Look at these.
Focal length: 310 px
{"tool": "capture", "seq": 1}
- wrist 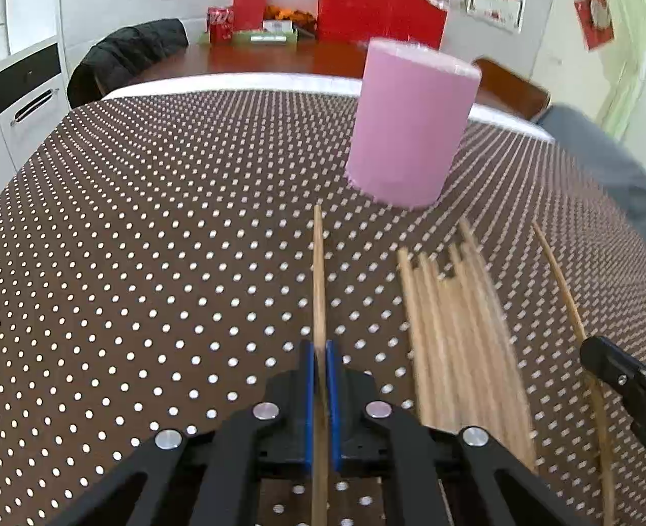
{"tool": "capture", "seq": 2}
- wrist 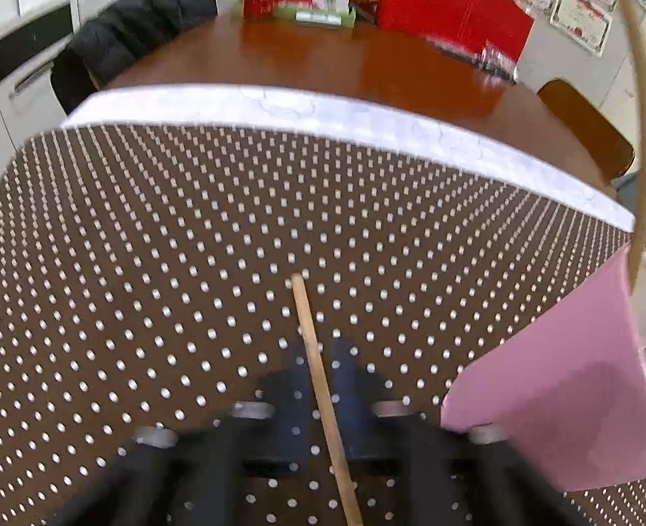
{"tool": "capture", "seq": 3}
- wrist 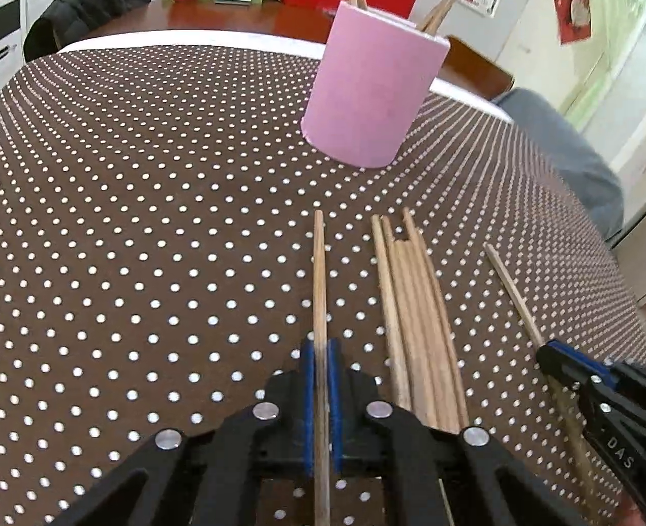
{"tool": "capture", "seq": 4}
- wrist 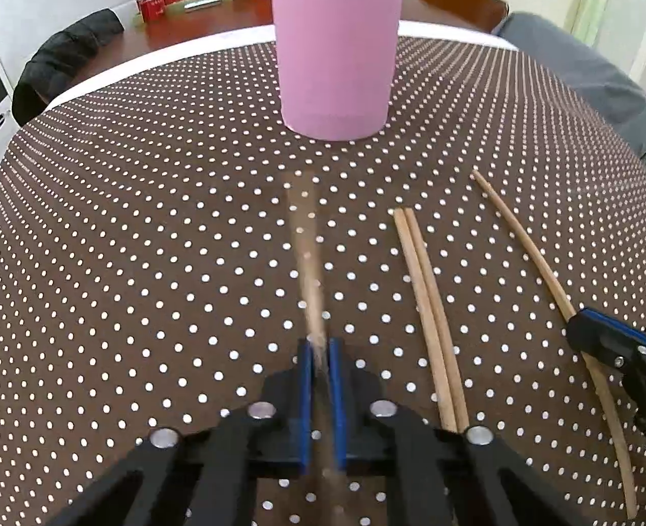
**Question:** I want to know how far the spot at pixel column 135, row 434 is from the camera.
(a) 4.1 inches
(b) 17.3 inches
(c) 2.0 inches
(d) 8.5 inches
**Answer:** (a) 4.1 inches

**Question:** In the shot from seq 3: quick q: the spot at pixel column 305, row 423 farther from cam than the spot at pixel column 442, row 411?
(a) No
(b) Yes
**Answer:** (a) No

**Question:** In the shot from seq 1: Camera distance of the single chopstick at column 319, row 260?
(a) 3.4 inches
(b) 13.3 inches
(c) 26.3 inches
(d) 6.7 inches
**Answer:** (d) 6.7 inches

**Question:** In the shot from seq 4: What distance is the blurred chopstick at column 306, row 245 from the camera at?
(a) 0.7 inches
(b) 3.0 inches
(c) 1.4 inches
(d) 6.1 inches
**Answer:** (d) 6.1 inches

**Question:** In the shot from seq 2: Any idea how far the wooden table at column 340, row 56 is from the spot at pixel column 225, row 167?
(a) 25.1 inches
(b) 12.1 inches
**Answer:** (b) 12.1 inches

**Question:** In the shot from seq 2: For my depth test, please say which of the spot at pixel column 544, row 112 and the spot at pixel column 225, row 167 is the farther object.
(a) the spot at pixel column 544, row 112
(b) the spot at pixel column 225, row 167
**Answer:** (a) the spot at pixel column 544, row 112

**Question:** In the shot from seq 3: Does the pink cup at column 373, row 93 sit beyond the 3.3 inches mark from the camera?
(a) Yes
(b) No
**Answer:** (a) Yes

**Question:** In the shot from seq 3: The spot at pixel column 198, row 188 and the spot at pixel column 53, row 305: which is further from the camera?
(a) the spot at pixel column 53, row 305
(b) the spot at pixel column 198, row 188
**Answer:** (b) the spot at pixel column 198, row 188

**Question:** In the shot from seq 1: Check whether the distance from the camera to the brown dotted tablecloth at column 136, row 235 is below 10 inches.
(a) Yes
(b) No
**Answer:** (a) Yes

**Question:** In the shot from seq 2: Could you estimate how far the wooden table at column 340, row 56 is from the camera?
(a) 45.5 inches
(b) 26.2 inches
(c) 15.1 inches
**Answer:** (c) 15.1 inches

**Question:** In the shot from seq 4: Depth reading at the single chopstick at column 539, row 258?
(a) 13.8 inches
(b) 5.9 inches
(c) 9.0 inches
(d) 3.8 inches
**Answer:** (b) 5.9 inches

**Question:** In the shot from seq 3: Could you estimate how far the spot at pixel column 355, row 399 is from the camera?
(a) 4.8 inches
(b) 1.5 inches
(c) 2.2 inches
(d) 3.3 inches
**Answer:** (d) 3.3 inches

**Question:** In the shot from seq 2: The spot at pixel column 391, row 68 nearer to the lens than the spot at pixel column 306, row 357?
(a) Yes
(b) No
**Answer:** (b) No

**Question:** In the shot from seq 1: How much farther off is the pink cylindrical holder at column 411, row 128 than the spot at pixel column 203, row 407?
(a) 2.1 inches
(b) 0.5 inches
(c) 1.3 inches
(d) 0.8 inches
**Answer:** (a) 2.1 inches

